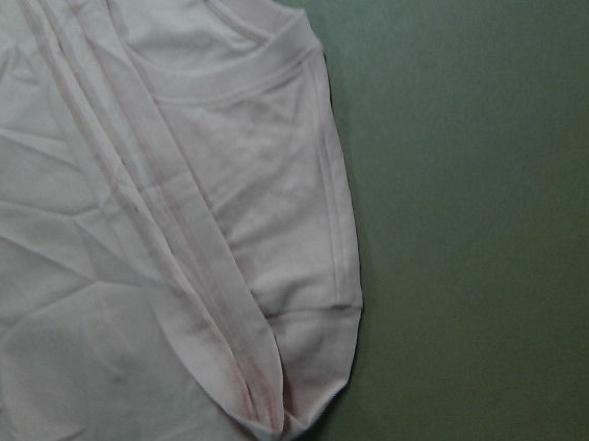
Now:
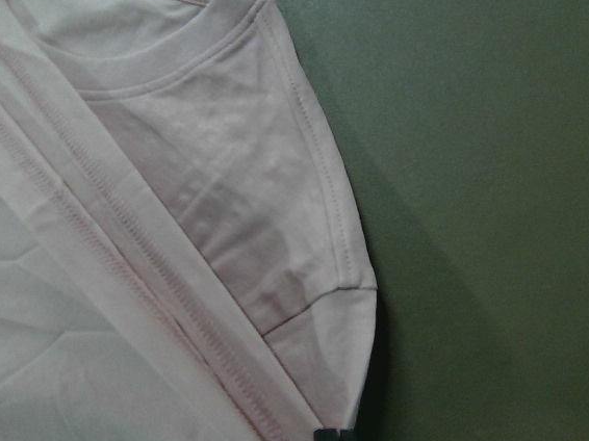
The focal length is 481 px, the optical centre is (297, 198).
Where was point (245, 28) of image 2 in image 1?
[292, 69]
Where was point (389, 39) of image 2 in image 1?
[408, 103]
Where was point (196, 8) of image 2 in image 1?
[256, 45]
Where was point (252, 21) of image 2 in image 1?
[299, 64]
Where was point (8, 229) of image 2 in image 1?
[71, 192]
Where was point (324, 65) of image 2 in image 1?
[349, 113]
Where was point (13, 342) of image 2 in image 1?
[54, 282]
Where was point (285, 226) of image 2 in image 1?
[288, 239]
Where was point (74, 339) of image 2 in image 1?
[101, 291]
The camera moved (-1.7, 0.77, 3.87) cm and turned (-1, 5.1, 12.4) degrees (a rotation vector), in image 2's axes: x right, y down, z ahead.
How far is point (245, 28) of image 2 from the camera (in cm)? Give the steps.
Same point in image 1: (292, 69)
Lens distortion: small
With the camera's turn undone = (292, 69) rotated by (1, -5.1, -12.4) degrees = (220, 68)
Parallax in y = 68 - 28 = 40 px
Pixels from centre = 68 - 198 = -130 px
Depth = (focal length * move down - pixels from centre * move ahead) / parallax = (481 * 0.77 - (-130) * 3.87) / 40 = (370.37 - (-503.1)) / 40 = 873.47 / 40 = 21.8 cm
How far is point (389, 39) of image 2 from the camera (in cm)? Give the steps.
Same point in image 1: (408, 103)
Lens distortion: small
With the camera's turn undone = (408, 103) rotated by (1, -5.1, -12.4) degrees = (341, 79)
Parallax in x = 341 - 389 = -48 px
Pixels from centre = 341 - 297 = 44 px
Depth = (focal length * move right - pixels from centre * move ahead) / parallax = (481 * (-1.7) - 44 * 3.87) / (-48) = (-817.7 - 170.28) / (-48) = -987.98 / (-48) = 20.6 cm
